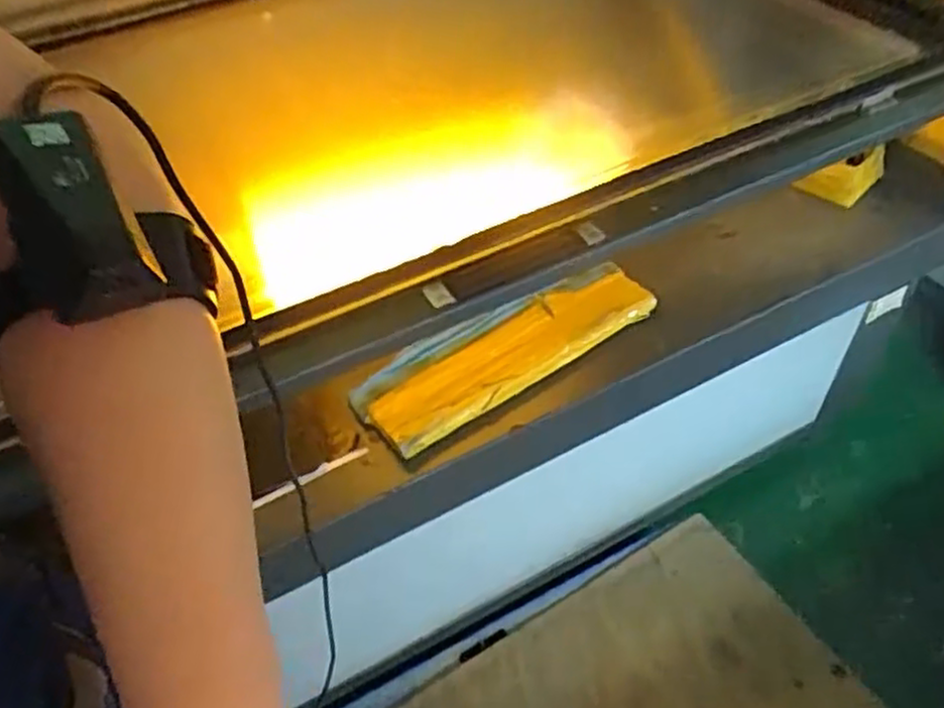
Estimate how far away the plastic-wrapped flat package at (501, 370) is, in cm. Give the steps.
Edges: (370, 426), (627, 274)
Actual size ≈ 37.8 cm
Apparent size = √((627 - 370)² + (426 - 274)²) = 299 px
Focal length ≈ 740 px
Depth = focal length × actual size / apparent size = 740 × 37.8 / 299 = 93.6 cm
